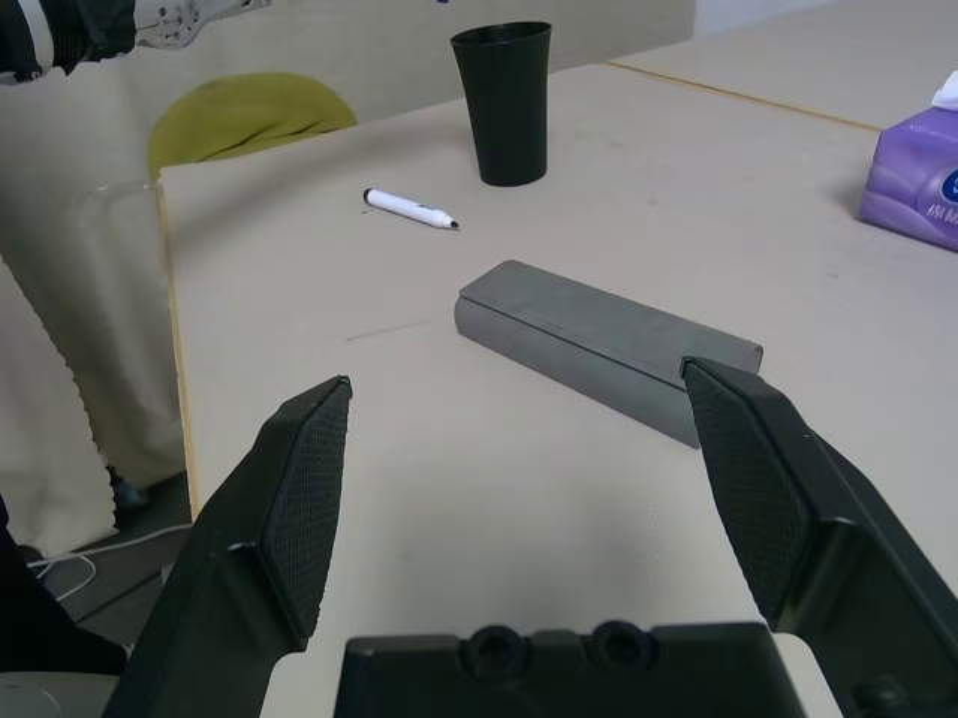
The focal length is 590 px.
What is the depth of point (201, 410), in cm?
33.9
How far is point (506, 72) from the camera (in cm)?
45.5
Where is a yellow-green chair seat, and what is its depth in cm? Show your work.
Position in the image: (246, 111)
Edges: (150, 138), (333, 90)
Apparent size = √((333 - 150)² + (138 - 90)²) = 189 px
Actual size ≈ 30.2 cm
Depth = focal length × actual size / apparent size = 590 × 30.2 / 189 = 94.3 cm
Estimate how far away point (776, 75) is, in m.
0.671
